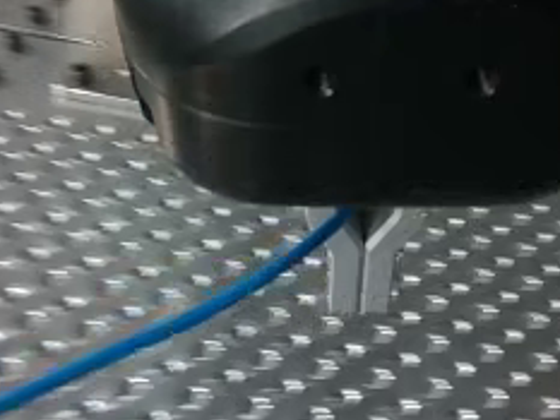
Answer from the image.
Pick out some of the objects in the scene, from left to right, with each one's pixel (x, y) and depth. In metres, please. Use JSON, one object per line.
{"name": "black bolt", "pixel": [39, 18], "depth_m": 0.385}
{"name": "black bolt", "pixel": [82, 75], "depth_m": 0.349}

